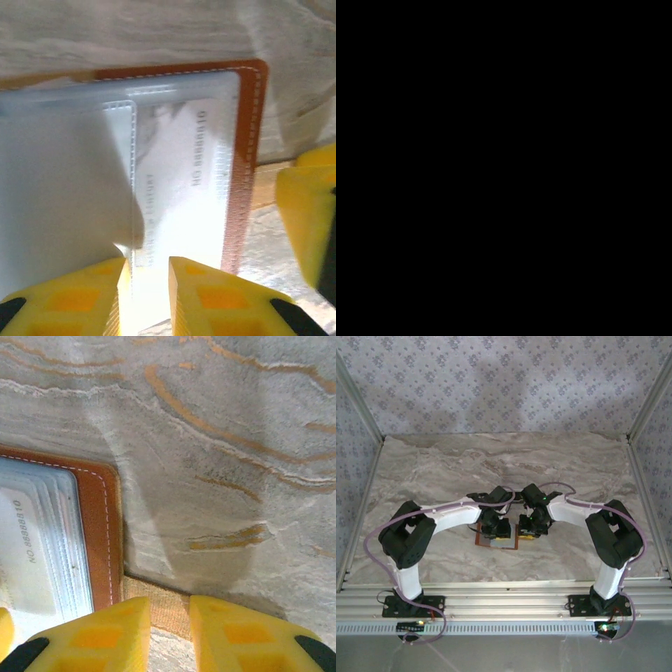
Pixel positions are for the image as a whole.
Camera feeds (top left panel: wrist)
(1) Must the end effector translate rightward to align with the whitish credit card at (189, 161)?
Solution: yes
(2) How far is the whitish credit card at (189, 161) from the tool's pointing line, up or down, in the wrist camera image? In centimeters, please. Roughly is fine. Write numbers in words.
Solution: three centimetres up
